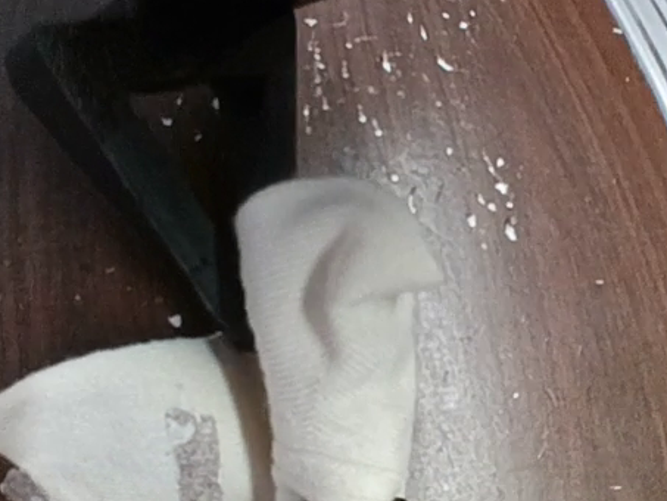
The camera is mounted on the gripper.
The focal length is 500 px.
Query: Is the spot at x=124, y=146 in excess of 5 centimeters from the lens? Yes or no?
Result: yes
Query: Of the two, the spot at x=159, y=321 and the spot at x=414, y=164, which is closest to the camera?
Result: the spot at x=159, y=321
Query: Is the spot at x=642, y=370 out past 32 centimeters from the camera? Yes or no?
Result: no
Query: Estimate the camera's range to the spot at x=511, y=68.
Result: 16.4 centimeters
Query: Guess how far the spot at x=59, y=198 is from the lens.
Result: 11.3 centimeters
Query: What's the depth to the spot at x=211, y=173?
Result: 12.4 centimeters
